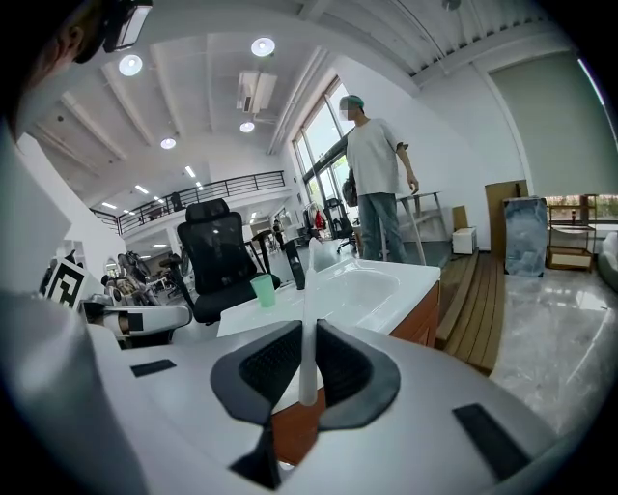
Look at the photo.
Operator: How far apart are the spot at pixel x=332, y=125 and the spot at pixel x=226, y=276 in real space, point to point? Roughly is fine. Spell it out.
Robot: Four hundred fifty-one centimetres.
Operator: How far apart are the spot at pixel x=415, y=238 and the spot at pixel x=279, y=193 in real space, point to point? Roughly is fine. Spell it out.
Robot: Five hundred eighty-four centimetres.
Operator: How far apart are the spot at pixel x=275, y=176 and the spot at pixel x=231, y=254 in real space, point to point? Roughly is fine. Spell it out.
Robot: Six hundred eight centimetres.
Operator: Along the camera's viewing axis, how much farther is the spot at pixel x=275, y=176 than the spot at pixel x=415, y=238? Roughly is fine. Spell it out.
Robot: Four hundred eighty-four centimetres.
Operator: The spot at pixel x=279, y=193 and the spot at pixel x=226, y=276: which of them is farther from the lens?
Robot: The spot at pixel x=279, y=193.
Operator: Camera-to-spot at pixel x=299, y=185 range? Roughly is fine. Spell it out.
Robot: Five hundred forty-five centimetres.
